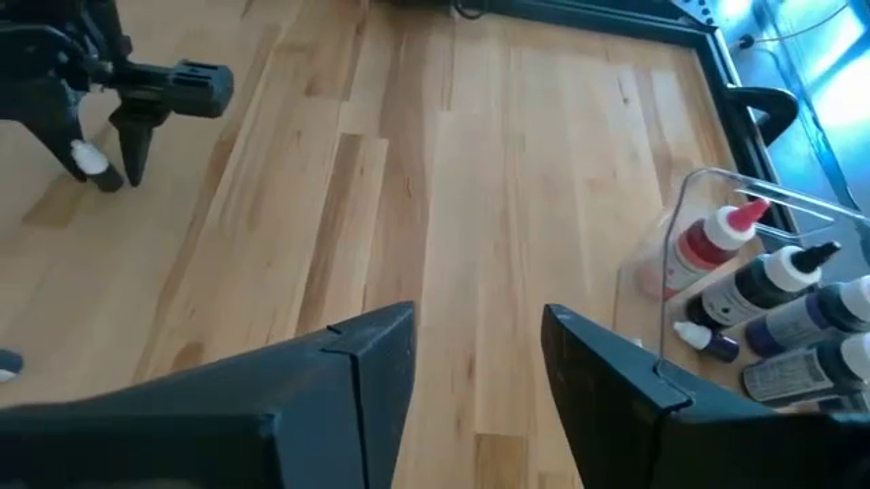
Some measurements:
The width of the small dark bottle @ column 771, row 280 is 3.4 cm.
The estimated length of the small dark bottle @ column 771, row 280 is 11.0 cm.
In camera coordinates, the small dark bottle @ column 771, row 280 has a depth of 28.6 cm.
